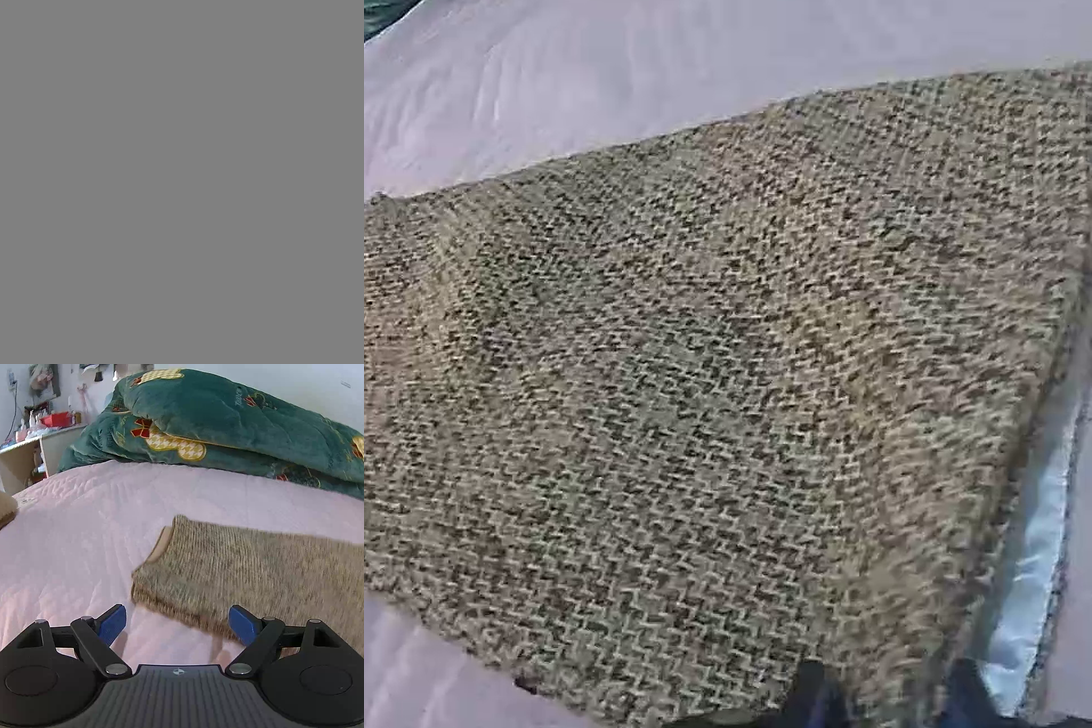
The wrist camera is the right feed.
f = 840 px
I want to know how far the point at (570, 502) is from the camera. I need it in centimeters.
Somewhere near 19.8 cm.
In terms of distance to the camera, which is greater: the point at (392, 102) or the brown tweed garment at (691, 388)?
The point at (392, 102) lies farther out.
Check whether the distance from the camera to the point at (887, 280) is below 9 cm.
Nope.
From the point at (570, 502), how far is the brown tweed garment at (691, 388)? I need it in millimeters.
roughly 40 mm
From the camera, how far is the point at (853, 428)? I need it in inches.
About 7.0 in from the camera.
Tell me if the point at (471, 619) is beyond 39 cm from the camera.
Nope.
